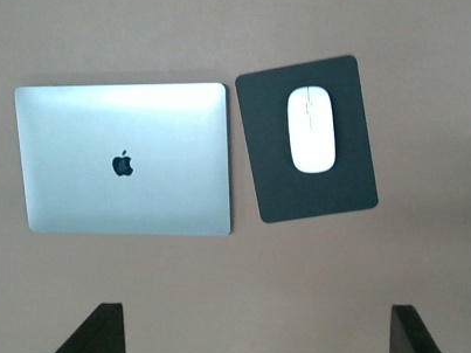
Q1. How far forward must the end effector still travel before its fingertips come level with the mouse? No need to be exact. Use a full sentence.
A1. The axial distance from the jaws to the mouse is 43 cm.

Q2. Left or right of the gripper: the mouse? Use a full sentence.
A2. Relative to the gripper, the mouse is on the right.

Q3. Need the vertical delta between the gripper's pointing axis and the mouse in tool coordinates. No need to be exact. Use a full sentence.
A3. The vertical component of the mouse's offset from the gripper axis, in the wrist image, is 9 cm up.

